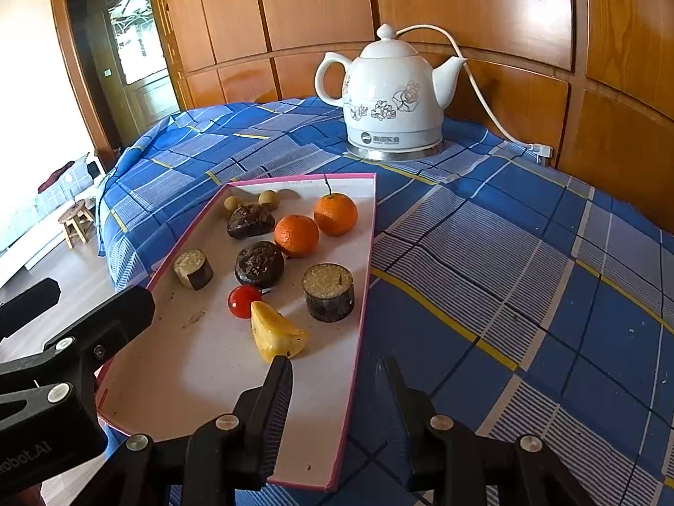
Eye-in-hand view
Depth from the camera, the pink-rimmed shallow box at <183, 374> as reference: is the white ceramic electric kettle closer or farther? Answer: farther
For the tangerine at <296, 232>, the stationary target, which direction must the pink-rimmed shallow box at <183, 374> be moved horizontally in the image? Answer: right
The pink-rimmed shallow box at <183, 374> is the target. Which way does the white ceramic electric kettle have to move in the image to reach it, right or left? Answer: left
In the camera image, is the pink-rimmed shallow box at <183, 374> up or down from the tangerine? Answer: down
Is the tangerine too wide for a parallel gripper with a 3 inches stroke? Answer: no
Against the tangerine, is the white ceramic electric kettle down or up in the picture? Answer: up
